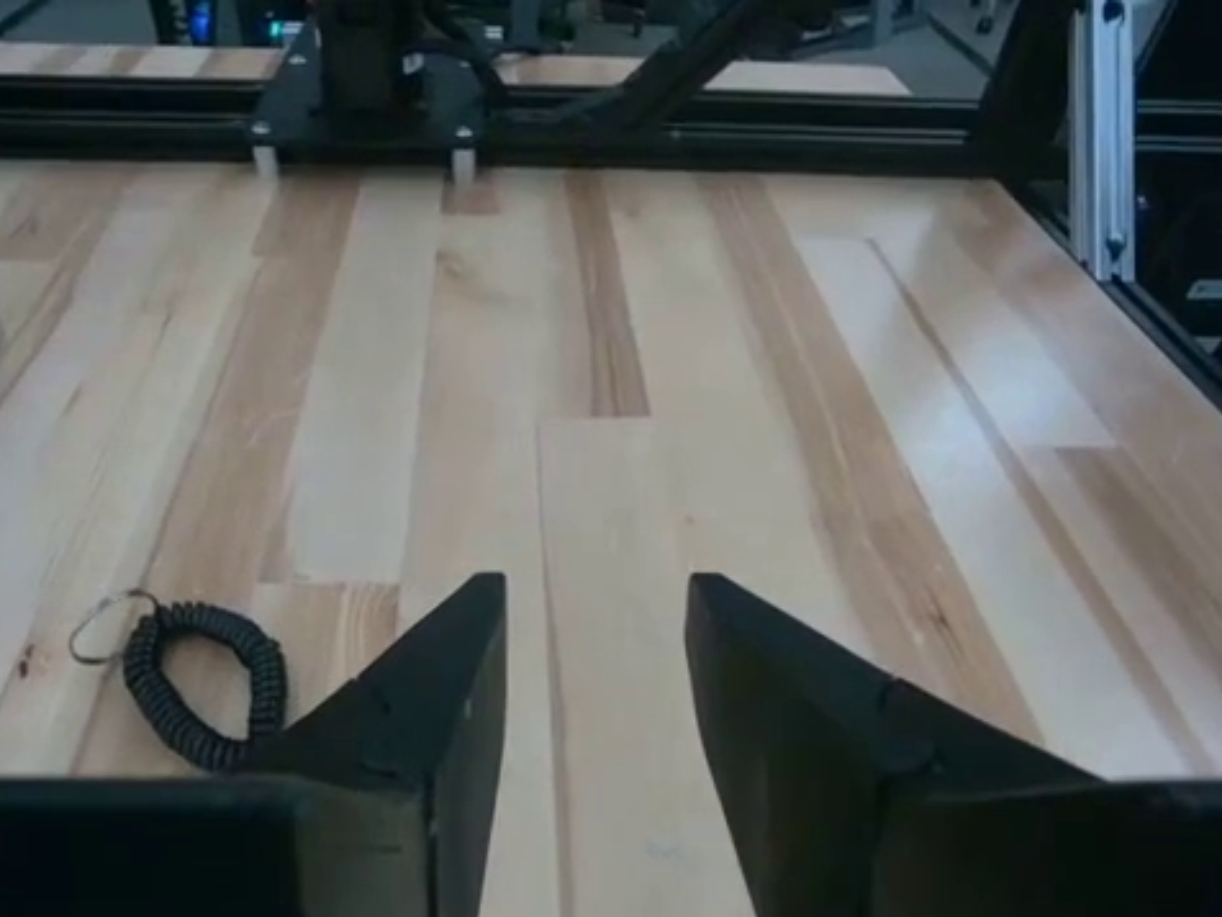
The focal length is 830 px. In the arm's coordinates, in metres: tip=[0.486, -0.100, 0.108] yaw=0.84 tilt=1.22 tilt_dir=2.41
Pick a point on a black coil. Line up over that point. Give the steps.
Black coil: at (198, 679)
Going straight down, the gripper lands: below the image
Offset right in the image ≈ -0.101 m
Offset up in the image ≈ 0.066 m
Image right, in the arm's axes = (cos(yaw), sin(yaw)) = (cos(0.84), sin(0.84)) = (0.667, 0.745)
Image up, in the arm's axes = (-sin(yaw), cos(yaw)) = (-0.745, 0.667)
Move = offset right · image right + offset up · image up = -0.101 · (0.667, 0.745) + 0.066 · (-0.745, 0.667) = (-0.117, -0.031) m
Target = tip + move = (0.486, -0.100) + (-0.117, -0.031) = (0.369, -0.131) m
Length of the move = √((-0.117)² + (-0.031)²) = 0.121 m
Already lined up (within 0.02 m)? 0.121 ≥ 0.02, so no
